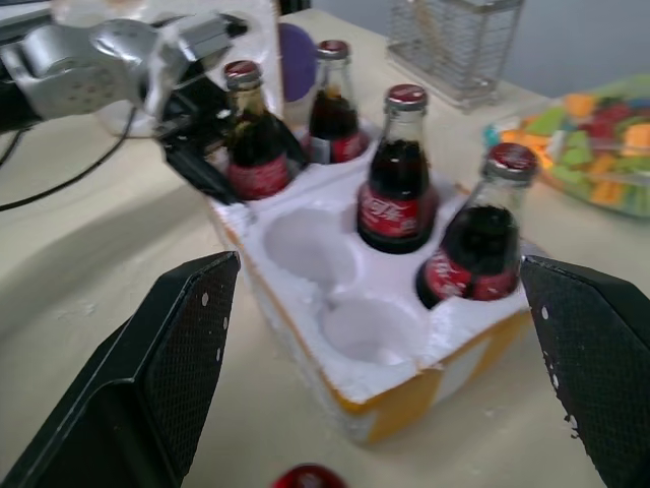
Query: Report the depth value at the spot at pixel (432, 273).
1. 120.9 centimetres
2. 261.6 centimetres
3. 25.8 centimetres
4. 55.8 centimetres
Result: 3
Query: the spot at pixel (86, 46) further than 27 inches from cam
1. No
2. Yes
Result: 1
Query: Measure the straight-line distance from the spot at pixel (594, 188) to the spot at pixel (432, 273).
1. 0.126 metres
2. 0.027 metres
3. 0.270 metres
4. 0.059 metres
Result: 3
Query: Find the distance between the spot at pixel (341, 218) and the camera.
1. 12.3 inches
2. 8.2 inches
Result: 1
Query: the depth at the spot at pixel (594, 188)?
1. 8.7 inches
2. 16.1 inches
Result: 2
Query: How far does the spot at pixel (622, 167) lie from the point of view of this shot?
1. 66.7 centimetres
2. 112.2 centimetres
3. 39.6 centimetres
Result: 3
